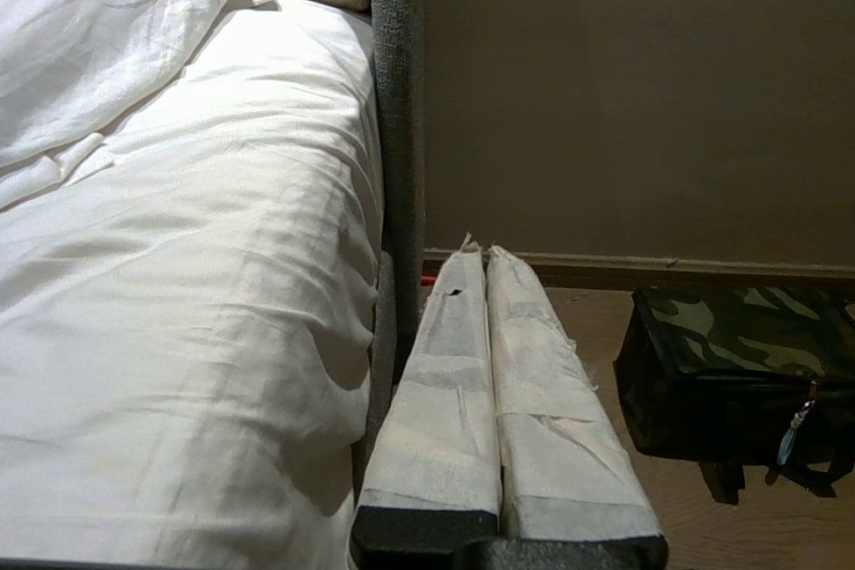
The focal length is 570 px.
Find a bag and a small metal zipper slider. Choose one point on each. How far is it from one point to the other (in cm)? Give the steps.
Bag: pixel (750, 367), depth: about 77.7 cm
Small metal zipper slider: pixel (809, 404), depth: about 76.9 cm
Difference across the image: about 9.1 cm
Depth difference = 77.7 - 76.9 = 0.8 cm
Distance = sqrt(difference across the image^2 + depth difference^2) = sqrt(9.1^2 + 0.8^2) = 9.1 cm
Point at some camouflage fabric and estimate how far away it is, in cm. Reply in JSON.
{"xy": [755, 332], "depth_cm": 82.6}
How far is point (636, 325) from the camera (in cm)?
88.8
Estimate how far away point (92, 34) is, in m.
0.441
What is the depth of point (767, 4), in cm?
77.9
